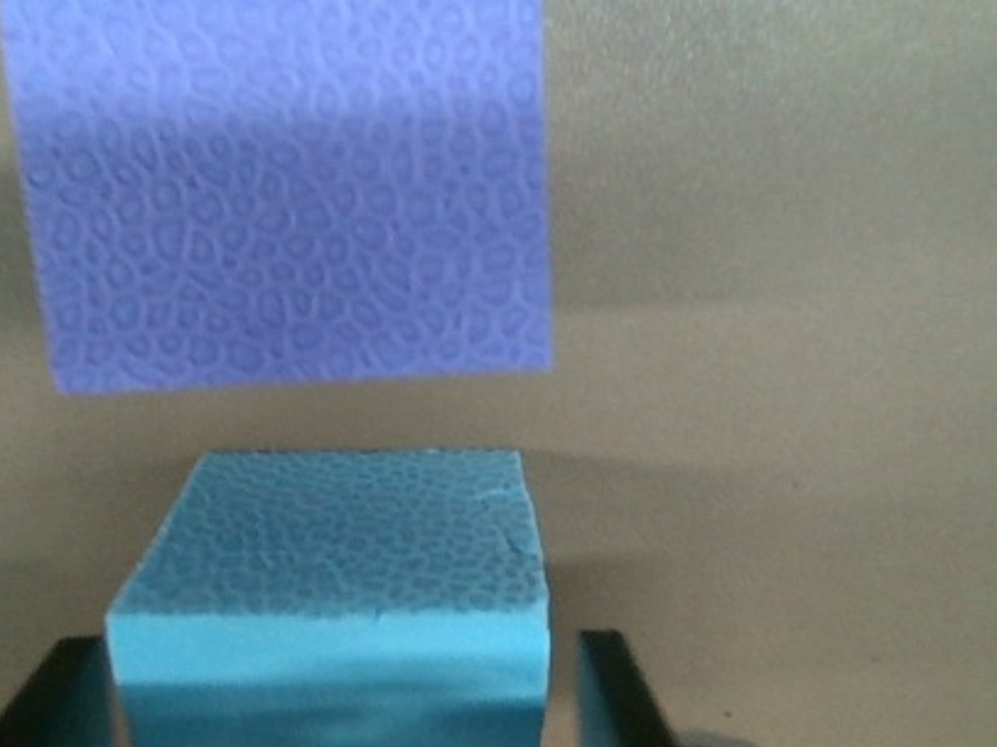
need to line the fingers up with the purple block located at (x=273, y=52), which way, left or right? left
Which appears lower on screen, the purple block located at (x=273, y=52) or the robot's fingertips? the robot's fingertips
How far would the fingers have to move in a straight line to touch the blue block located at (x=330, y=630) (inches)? 1.7 in
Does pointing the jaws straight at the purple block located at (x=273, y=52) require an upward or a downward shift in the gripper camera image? up
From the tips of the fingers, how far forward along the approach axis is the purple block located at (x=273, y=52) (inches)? 0.2 in
